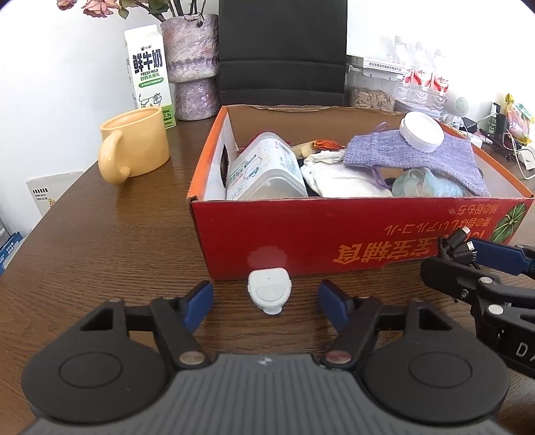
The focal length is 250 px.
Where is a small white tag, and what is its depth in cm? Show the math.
Position in the image: (269, 293)
Endpoints: (248, 294), (291, 289)
Apparent size = sqrt((291 - 248)^2 + (294 - 289)^2) = 43 px
Actual size ≈ 2.7 cm
Distance from the camera = focal length * actual size / apparent size = 250 * 2.7 / 43 = 15.7 cm
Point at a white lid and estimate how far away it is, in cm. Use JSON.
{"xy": [422, 131], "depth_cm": 17.6}
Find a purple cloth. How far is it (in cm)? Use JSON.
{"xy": [415, 157], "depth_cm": 17.1}
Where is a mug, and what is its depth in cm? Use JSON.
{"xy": [134, 147], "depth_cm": 28.0}
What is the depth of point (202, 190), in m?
0.143
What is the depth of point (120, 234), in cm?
21.7
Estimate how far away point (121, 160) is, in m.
0.280
